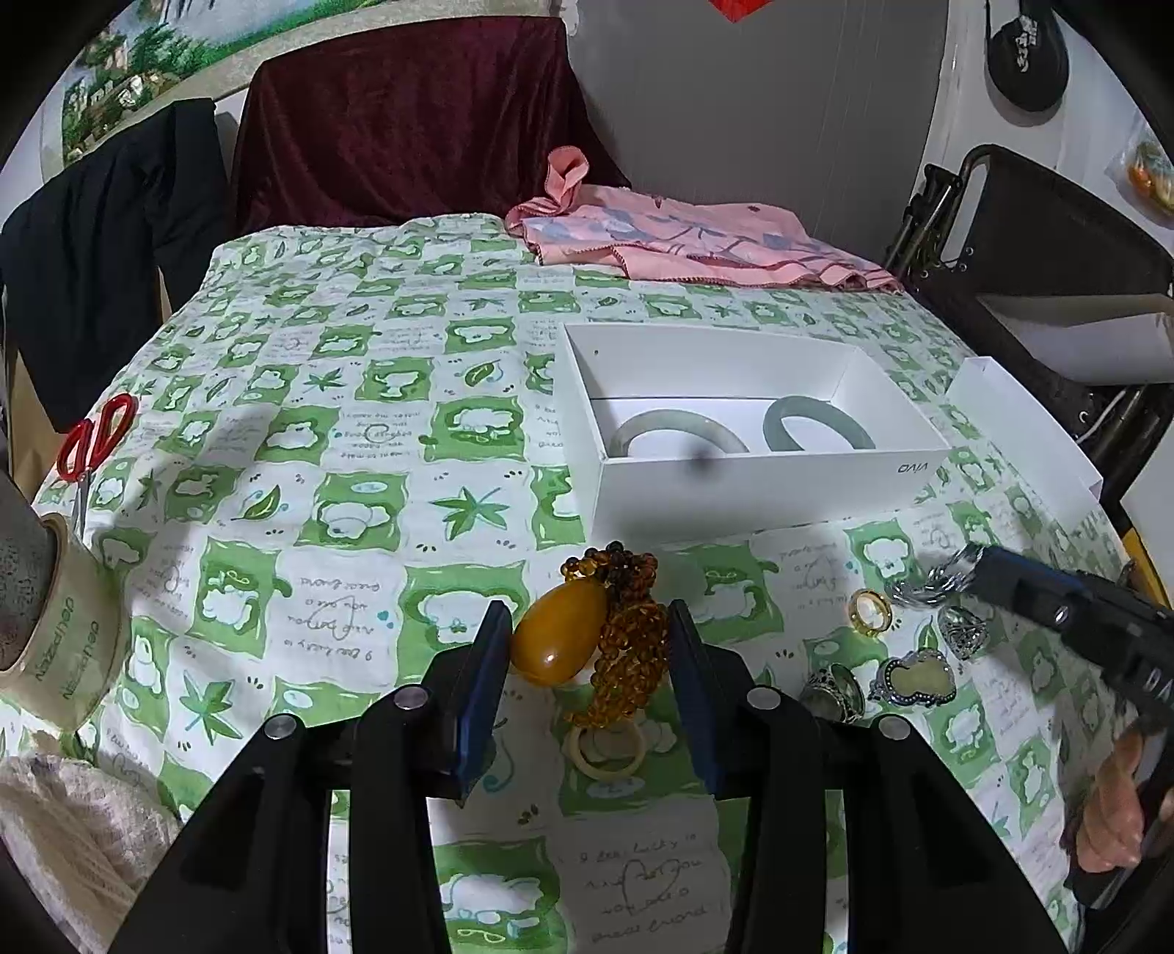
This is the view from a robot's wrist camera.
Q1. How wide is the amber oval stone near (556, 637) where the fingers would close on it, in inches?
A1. around 0.8 in

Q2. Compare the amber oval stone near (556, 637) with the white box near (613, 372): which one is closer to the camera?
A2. the amber oval stone

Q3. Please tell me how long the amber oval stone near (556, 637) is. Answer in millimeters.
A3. around 31 mm

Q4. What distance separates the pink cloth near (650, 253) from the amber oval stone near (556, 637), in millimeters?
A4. around 357 mm

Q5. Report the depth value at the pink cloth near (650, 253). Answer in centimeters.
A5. around 35.5 cm

